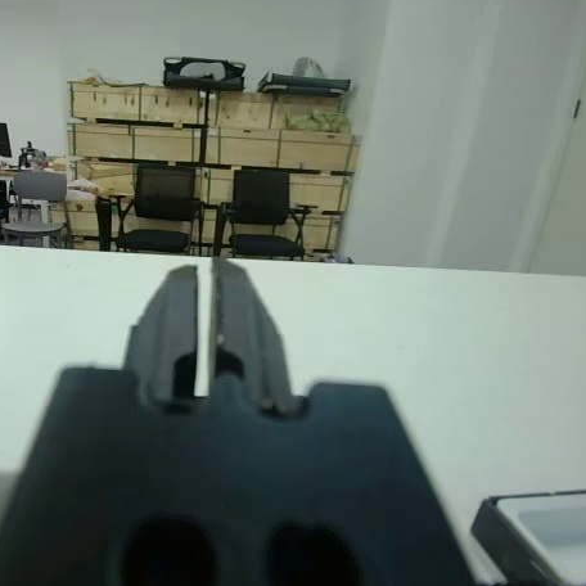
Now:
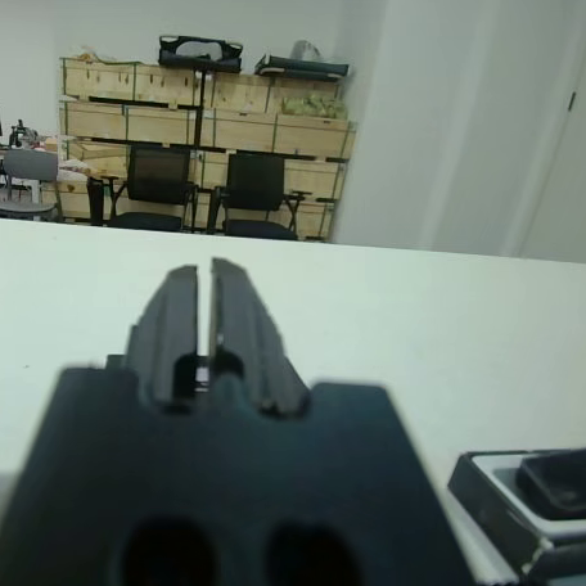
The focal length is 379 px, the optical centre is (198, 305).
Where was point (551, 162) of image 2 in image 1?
[559, 170]
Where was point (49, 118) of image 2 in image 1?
[57, 140]
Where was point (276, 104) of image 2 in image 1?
[280, 120]
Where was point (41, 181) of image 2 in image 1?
[50, 201]
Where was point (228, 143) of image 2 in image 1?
[233, 159]
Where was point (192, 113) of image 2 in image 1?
[197, 132]
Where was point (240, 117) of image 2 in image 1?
[245, 134]
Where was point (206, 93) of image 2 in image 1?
[210, 111]
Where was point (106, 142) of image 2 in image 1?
[113, 161]
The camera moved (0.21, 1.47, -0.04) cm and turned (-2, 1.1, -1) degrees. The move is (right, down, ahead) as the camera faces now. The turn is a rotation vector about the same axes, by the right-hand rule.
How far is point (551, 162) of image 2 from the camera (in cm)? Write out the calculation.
Same point in image 1: (559, 170)
Lens distortion: too large to triangulate
Depth ≈ 208.4 cm
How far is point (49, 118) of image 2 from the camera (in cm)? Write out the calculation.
Same point in image 1: (57, 140)
Lens distortion: small
With the camera's turn undone = (57, 140) rotated by (2, -1.1, 1) degrees = (49, 120)
Shift in y = 120 - 118 = 2 px, too small to triangulate
Depth ≈ 323.4 cm
